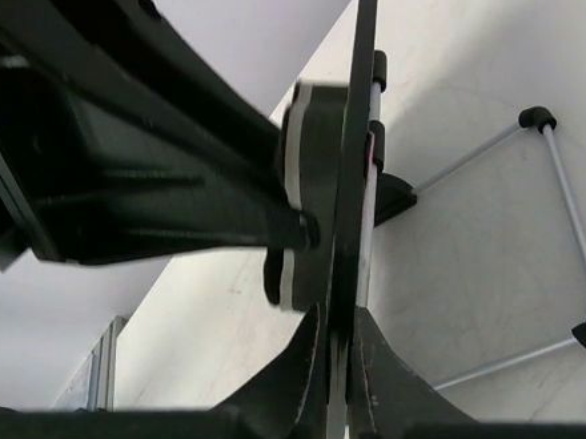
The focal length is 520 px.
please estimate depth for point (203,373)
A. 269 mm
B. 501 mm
B.
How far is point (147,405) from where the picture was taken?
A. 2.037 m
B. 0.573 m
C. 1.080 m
B.
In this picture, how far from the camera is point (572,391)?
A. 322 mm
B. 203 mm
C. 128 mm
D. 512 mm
B.
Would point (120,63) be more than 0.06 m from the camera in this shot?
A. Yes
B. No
A.
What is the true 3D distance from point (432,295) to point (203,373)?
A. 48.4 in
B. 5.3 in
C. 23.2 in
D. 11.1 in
D.
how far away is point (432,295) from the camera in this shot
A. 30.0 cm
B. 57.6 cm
A.
